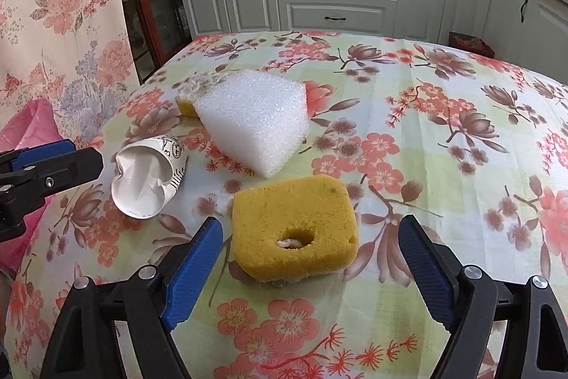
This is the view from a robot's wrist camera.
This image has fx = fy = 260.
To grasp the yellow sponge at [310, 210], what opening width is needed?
2.6 in

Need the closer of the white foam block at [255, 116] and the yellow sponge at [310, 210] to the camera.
the yellow sponge

